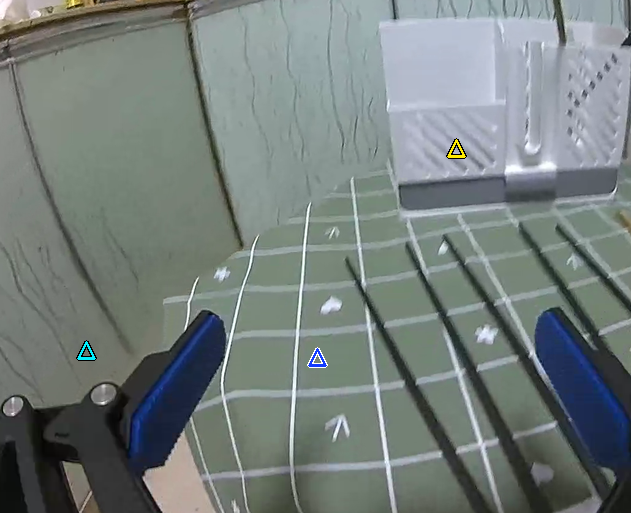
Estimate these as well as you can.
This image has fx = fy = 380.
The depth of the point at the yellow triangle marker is 30.1cm.
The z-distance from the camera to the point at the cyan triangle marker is 54.2cm.
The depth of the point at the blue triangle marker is 23.6cm.
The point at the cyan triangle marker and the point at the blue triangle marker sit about 50.8cm from each other.
